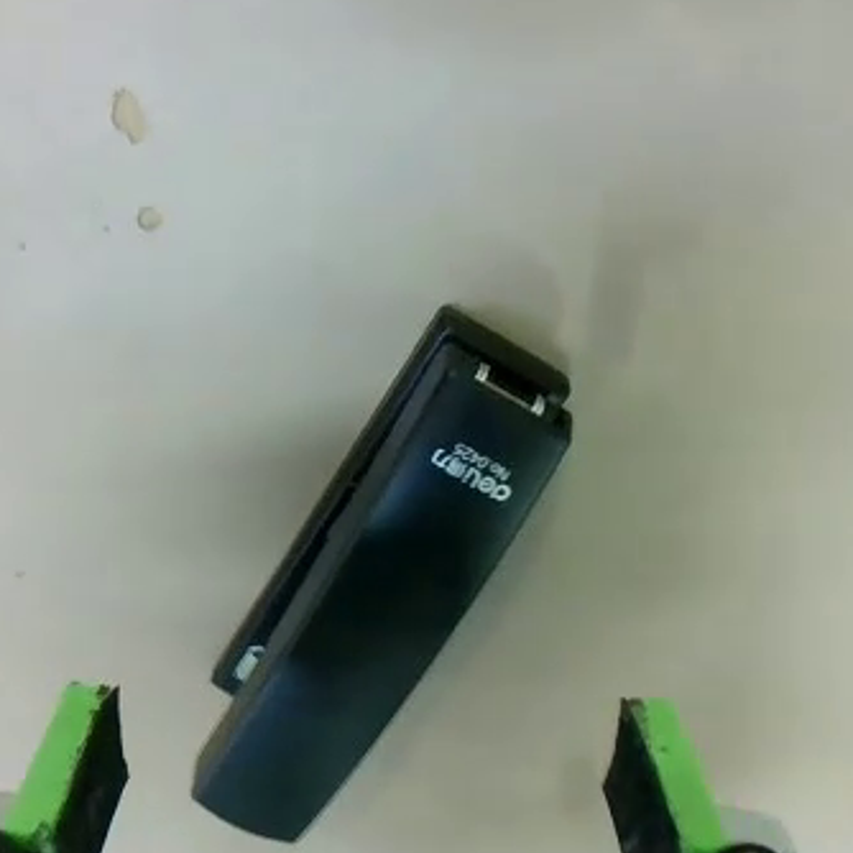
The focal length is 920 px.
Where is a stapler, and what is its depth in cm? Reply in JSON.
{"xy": [386, 568], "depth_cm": 17.2}
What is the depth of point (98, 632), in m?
0.244
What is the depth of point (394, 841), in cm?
26.5
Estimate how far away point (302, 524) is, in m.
0.220
